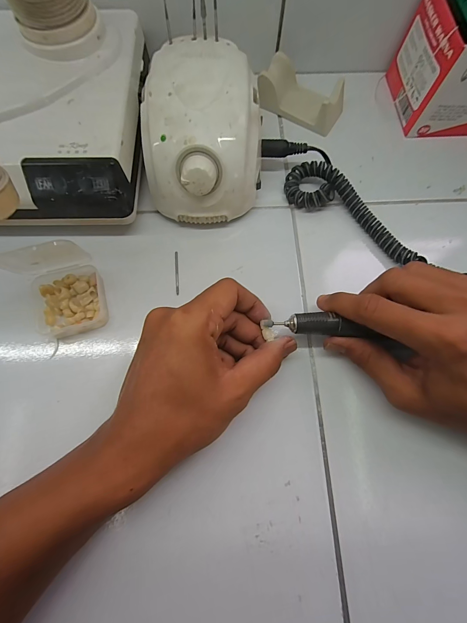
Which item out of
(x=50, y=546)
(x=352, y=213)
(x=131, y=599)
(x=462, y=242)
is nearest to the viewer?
(x=50, y=546)

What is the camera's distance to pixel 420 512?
0.211m

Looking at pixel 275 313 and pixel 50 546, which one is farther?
pixel 275 313

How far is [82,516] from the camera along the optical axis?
0.160 meters

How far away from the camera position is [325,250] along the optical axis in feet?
0.910

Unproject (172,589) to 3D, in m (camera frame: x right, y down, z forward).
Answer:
(-0.043, 0.198, 0.202)

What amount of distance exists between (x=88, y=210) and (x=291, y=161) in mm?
212

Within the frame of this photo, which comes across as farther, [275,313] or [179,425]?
[275,313]

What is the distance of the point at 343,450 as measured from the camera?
22.3cm

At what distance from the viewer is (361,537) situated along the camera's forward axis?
0.206m

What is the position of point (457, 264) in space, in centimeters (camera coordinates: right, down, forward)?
(35.0, -7.4, 44.6)

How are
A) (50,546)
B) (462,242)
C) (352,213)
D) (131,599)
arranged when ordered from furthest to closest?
(462,242), (352,213), (131,599), (50,546)

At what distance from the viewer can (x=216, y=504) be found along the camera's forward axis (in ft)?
0.693

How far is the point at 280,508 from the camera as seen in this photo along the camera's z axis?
21.1cm

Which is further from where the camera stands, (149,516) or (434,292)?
(149,516)

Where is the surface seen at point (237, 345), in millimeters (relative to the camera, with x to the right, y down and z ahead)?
(3, 27, 226)

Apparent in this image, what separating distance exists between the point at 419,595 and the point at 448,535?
0.045 metres

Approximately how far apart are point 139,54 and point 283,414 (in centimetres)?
35.9

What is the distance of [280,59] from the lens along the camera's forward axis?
317mm

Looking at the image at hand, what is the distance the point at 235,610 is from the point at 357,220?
1.089 feet

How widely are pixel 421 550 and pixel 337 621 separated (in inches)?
2.99

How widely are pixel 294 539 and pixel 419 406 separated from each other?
0.425 feet

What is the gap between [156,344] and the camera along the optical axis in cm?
17.5
